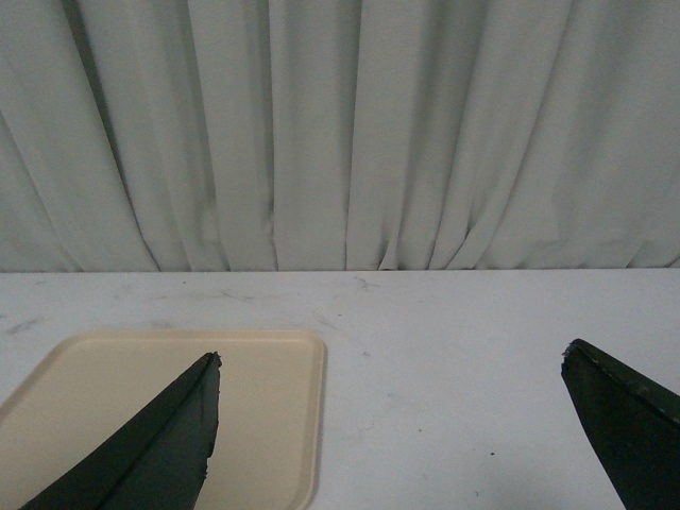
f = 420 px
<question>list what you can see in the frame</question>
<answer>A tray, a table, a curtain and two gripper fingers are in view.</answer>
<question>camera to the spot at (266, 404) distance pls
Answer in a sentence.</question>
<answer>From the viewpoint of this photo, the spot at (266, 404) is 16.4 in away.</answer>
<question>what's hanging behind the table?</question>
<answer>A pleated curtain is hanging behind the table.</answer>
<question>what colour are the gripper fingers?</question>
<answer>The gripper fingers are black.</answer>
